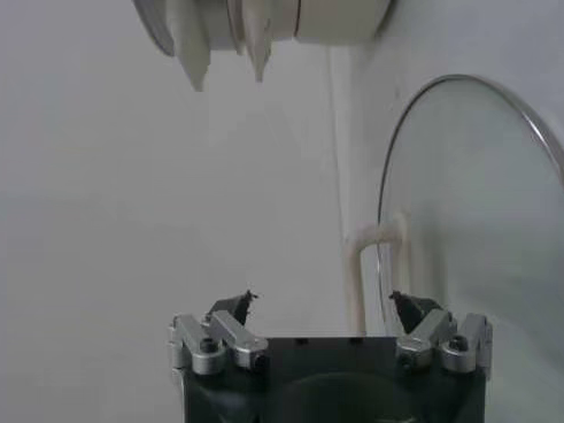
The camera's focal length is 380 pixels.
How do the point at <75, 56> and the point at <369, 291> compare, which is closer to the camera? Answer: The point at <369, 291> is closest.
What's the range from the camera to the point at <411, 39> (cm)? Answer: Roughly 30.1 cm.
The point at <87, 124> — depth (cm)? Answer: That's 60.9 cm.
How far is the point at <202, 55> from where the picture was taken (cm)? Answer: The depth is 34.2 cm.
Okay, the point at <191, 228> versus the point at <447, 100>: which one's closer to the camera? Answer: the point at <447, 100>
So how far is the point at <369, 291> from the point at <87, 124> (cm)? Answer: About 49.7 cm apart.
